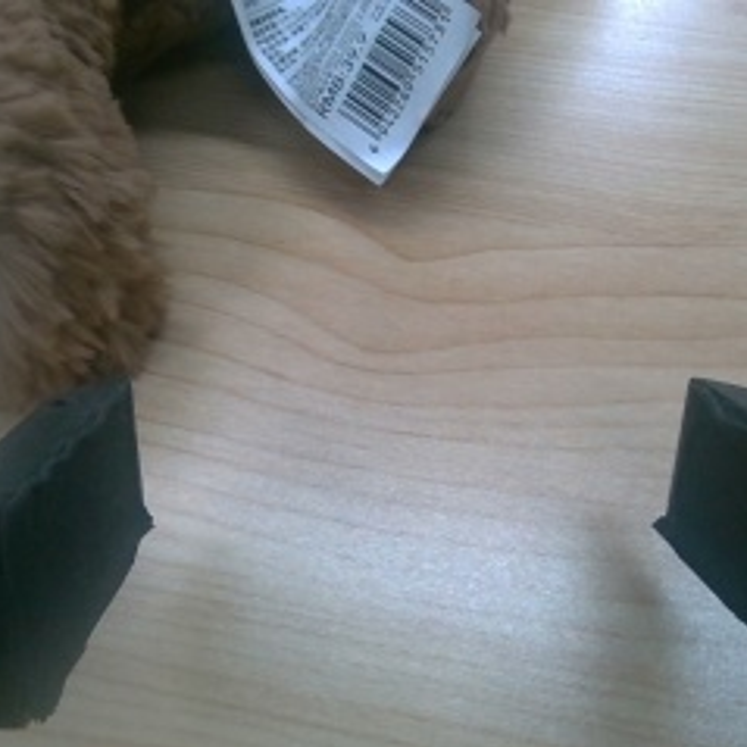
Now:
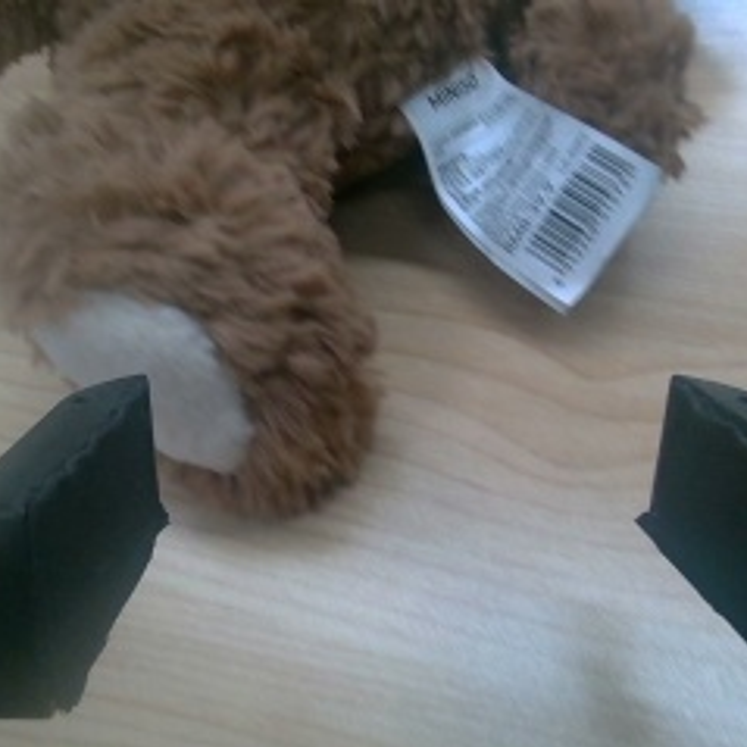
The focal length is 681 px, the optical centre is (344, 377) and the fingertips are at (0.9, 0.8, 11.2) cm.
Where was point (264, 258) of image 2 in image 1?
out of view
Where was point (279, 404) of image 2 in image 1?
[10, 267]
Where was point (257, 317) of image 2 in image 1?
out of view
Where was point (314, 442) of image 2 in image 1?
[61, 315]
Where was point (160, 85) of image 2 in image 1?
out of view
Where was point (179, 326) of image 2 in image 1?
out of view
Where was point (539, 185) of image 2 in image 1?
[353, 37]
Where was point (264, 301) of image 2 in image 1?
out of view
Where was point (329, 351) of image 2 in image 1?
[75, 205]
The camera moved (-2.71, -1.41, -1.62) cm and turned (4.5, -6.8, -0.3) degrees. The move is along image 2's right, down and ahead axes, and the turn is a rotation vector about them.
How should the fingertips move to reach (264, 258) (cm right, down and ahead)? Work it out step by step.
In image 1: out of view, so can't triangulate
Depth ≈ 13.2 cm
Right of the camera = (x − centre x) × depth / focal length = (264 − 344) × 13.2 / 681 = -1.6 cm
Down from the camera = (y − centre y) × depth / focal length = (258 − 377) × 13.2 / 681 = -2.3 cm
From the fingertips = (right, down, depth) − fingertips = (-1.6, -2.3, 13.2) − (0.9, 0.8, 11.2) = (-2.5, -3.1, 2.0) cm
Is that point where the fingertips would close? no
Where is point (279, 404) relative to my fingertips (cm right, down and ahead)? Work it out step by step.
In image 1: (10, 267)
Lens distortion: small
Without the rotation = (10, 267) rotated by (-4.5, 6.8, 0.3) degrees = (108, 324)
Disparity in x = 108 − 279 = -171 px
Pixels from centre = 108 − 344 = -236 px
Depth = (focal length × move right − pixels from centre × move ahead) / disparity = (681 × (-2.71) − (-236) × (-1.62)) / (-171) = (-1845.51 − 382.32) / (-171) = -2227.83 / (-171) = 13.0 cm
Right of the camera = (x − centre x) × depth / focal length = (279 − 344) × 13.0 / 681 = -1.2 cm
Down from the camera = (y − centre y) × depth / focal length = (404 − 377) × 13.0 / 681 = 0.5 cm
From the fingertips = (right, down, depth) − fingertips = (-1.2, 0.5, 13.0) − (0.9, 0.8, 11.2) = (-2.1, -0.3, 1.8) cm
Is that point where the fingertips would close? no
